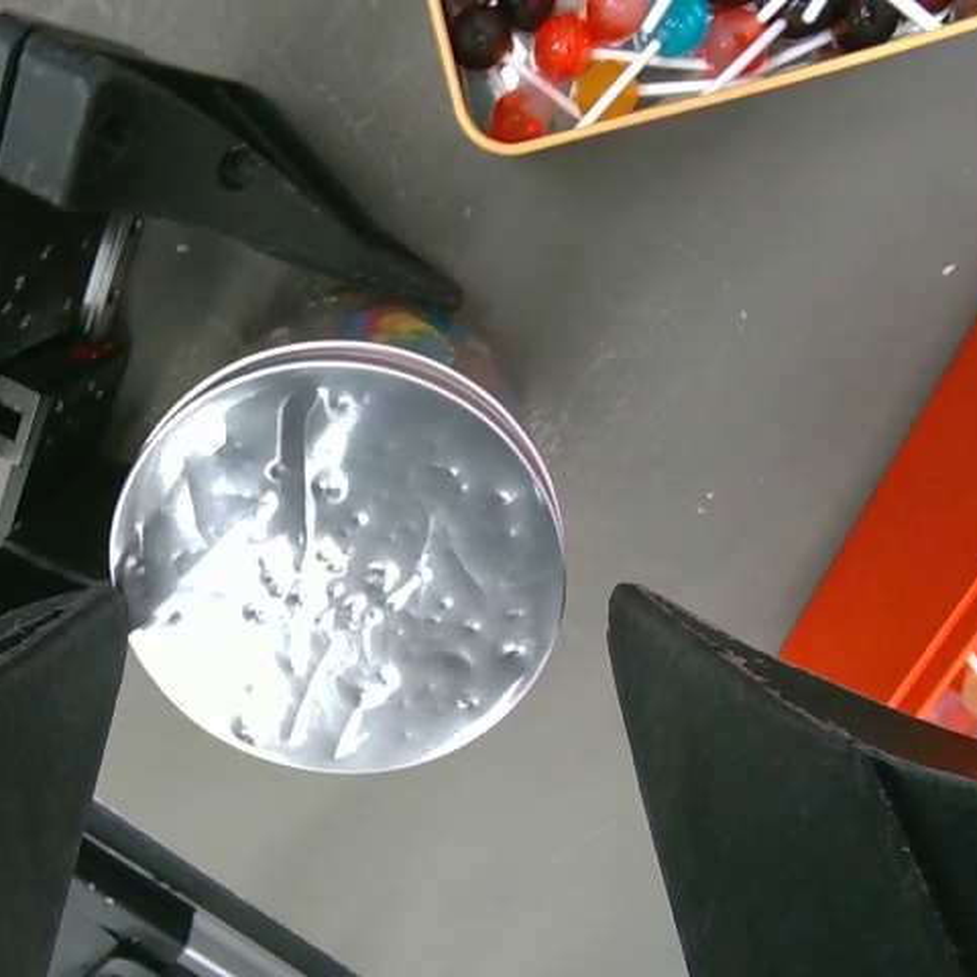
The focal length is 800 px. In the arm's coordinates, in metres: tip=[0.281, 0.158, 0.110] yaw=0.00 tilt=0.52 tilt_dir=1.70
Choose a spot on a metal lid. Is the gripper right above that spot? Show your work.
Metal lid: at (336, 554)
Going straight down, the gripper lands at: (368, 603)
Offset right in the picture ~ -0.005 m
Offset up in the picture ~ 0.011 m
Picture right, in the arm's axes = (cos(yaw), sin(yaw)) = (cos(0.00), sin(0.00)) = (1.000, 0.000)
Picture up, in the arm's axes = (-sin(yaw), cos(yaw)) = (0.000, 1.000)
Move = offset right * picture right + offset up * picture up = -0.005 * (1.000, 0.000) + 0.011 * (0.000, 1.000) = (-0.005, 0.011) m
Target = tip + move = (0.281, 0.158) + (-0.005, 0.011) = (0.276, 0.169) m
Distance to move = sqrt((-0.005)**2 + 0.011**2) = 0.012 m
Lined up (within 0.02 m)? 0.012 < 0.02, so yes
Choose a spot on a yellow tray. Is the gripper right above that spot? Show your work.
Yellow tray: at (485, 143)
Going straight down, the gripper lands at: (368, 603)
Offset right in the picture ~ 0.020 m
Offset up in the picture ~ 0.082 m
Picture right, in the arm's axes = (cos(yaw), sin(yaw)) = (cos(0.00), sin(0.00)) = (1.000, 0.000)
Picture up, in the arm's axes = (-sin(yaw), cos(yaw)) = (0.000, 1.000)
Move = offset right * picture right + offset up * picture up = 0.020 * (1.000, 0.000) + 0.082 * (0.000, 1.000) = (0.020, 0.082) m
Target = tip + move = (0.281, 0.158) + (0.020, 0.082) = (0.301, 0.240) m
Distance to move = sqrt(0.020**2 + 0.082**2) = 0.084 m
Lined up (within 0.02 m)? 0.084 >= 0.02, so no
